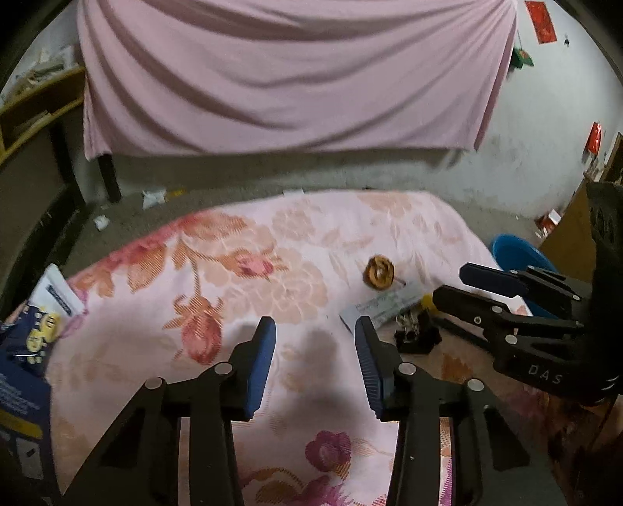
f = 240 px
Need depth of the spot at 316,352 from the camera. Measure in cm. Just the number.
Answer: 12.2
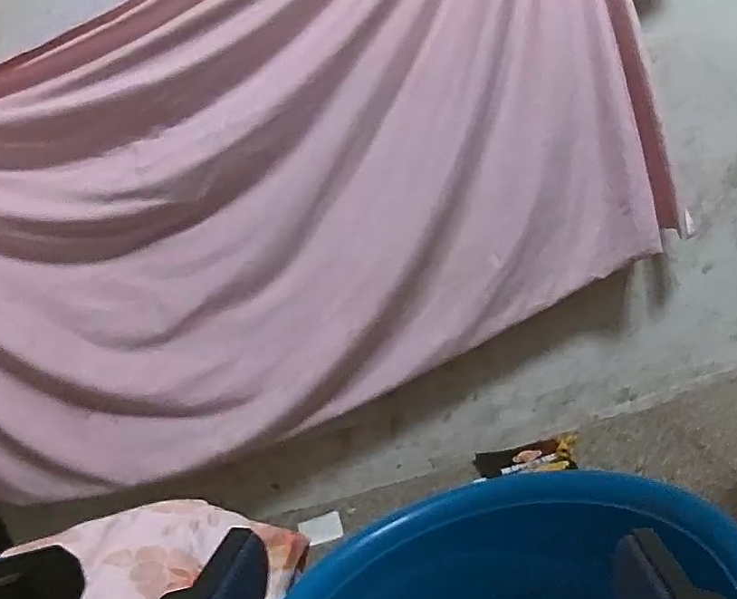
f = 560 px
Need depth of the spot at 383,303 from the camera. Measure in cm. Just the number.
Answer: 102.0
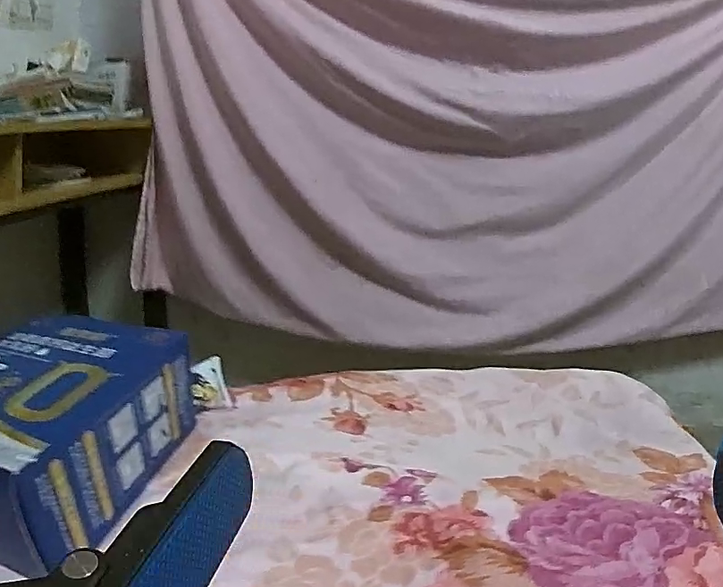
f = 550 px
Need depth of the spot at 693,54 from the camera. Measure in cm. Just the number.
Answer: 101.3
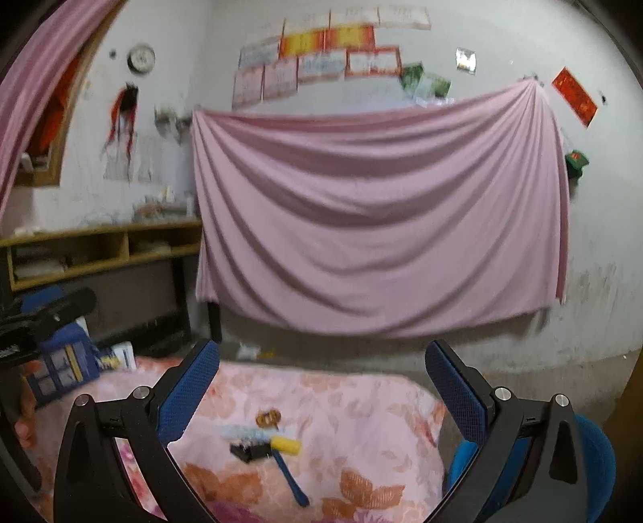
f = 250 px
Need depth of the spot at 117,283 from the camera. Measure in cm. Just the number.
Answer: 95.1
